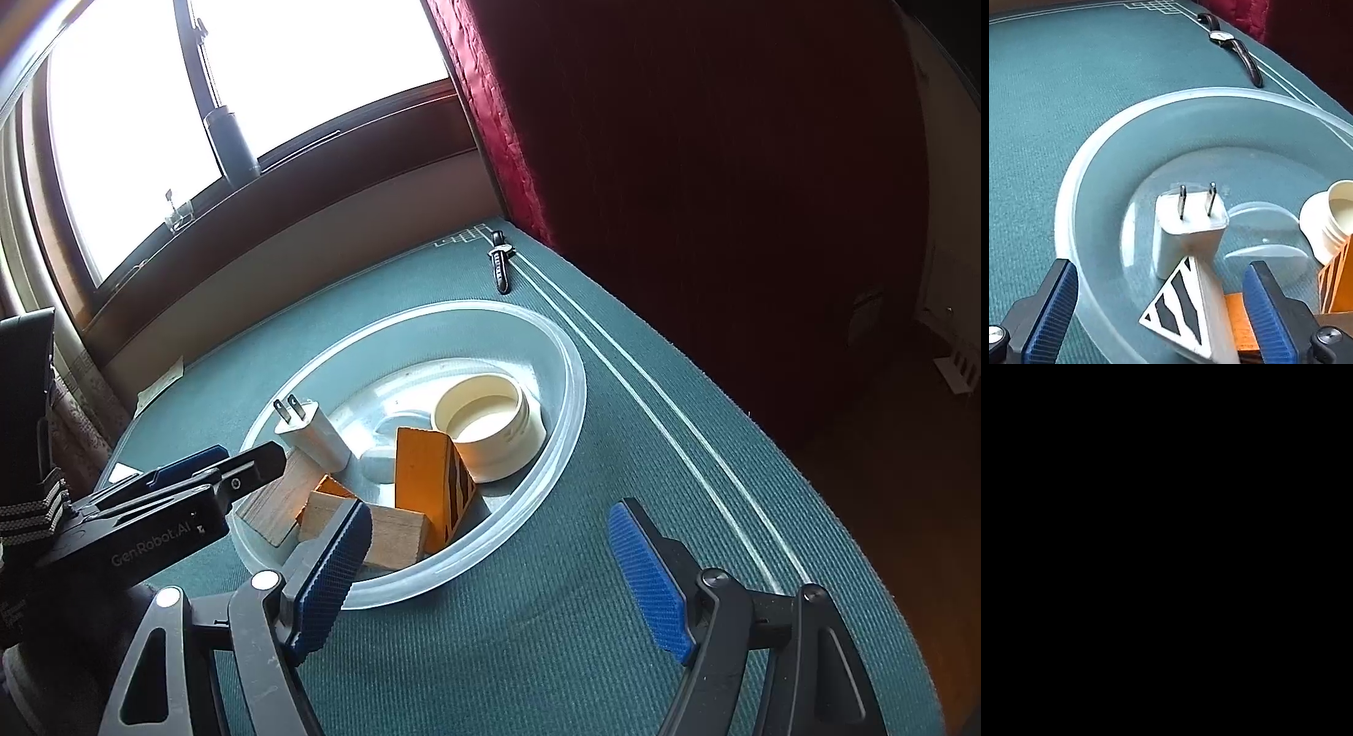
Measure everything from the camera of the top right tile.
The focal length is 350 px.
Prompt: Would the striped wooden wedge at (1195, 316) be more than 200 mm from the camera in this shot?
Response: Nope

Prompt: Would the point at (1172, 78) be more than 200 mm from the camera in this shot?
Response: Yep

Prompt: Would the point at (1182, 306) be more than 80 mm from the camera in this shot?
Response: Yep

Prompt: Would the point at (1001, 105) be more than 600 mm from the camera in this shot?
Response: Nope

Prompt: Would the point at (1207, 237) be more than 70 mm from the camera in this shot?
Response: Yep

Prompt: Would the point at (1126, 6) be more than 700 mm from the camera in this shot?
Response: Nope

